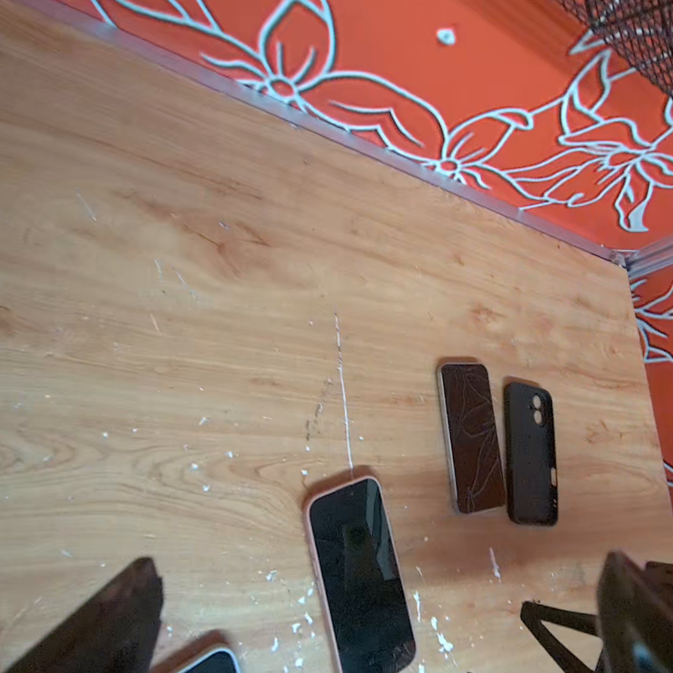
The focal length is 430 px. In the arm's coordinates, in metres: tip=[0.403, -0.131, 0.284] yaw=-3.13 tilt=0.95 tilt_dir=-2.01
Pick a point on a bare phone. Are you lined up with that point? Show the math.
Bare phone: pixel (470, 437)
Where the gripper would land if lowered straight down: (171, 529)
Error right in the picture: about 0.286 m
Error up in the picture: about 0.077 m
Picture right, in the arm's axes = (cos(yaw), sin(yaw)) = (cos(-3.13), sin(-3.13)) = (-1.000, -0.012)
Picture up, in the arm's axes = (-sin(yaw), cos(yaw)) = (0.012, -1.000)
Move = error right * picture right + error up * picture up = 0.286 * (-1.000, -0.012) + 0.077 * (0.012, -1.000) = (-0.285, -0.080) m
Goal = tip + move = (0.403, -0.131) + (-0.285, -0.080) = (0.118, -0.211) m
Distance to move = sqrt((-0.285)^2 + (-0.080)^2) = 0.296 m
Lined up (within 0.02 m)? 0.296 >= 0.02, so no
